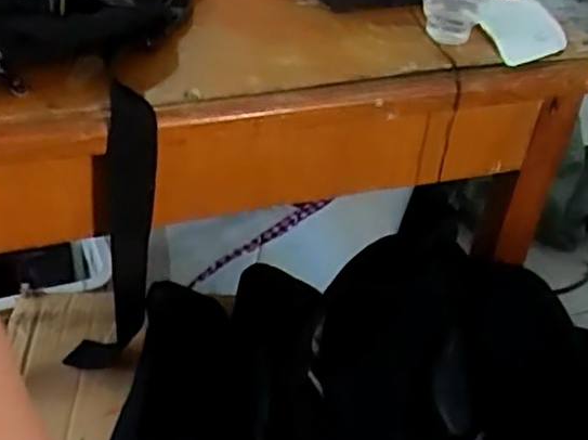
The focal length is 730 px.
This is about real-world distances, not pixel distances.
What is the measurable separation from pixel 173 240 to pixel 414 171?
0.638 m

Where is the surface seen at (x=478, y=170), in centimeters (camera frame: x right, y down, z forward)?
(16.6, -4.4, 65.4)

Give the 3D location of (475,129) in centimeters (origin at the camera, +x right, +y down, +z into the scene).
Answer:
(15.2, -7.6, 60.8)

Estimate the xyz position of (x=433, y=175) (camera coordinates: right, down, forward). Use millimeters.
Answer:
(118, -38, 615)

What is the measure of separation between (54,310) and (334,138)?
14.17 inches

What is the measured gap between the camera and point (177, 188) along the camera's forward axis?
0.547 m

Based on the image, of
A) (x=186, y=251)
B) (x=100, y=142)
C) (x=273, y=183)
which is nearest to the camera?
(x=100, y=142)

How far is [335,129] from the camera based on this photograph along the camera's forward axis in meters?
0.539

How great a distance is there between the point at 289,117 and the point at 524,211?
0.296 metres

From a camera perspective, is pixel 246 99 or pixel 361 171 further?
pixel 361 171

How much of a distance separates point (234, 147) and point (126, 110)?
0.270 feet

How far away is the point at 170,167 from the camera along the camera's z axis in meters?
0.525

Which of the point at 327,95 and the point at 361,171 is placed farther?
the point at 361,171

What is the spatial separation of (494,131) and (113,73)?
1.033ft

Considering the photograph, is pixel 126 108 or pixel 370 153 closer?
pixel 126 108

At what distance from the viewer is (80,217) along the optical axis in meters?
0.531

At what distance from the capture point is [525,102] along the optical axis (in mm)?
597

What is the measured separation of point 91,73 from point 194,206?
12.7 centimetres

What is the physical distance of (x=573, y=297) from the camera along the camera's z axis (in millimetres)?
1207

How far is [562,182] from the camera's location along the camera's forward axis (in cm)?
126.2

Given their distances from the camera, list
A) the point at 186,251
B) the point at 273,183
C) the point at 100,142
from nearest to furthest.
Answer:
the point at 100,142 → the point at 273,183 → the point at 186,251

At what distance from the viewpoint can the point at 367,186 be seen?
61.2cm

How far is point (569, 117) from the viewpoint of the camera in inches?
25.63
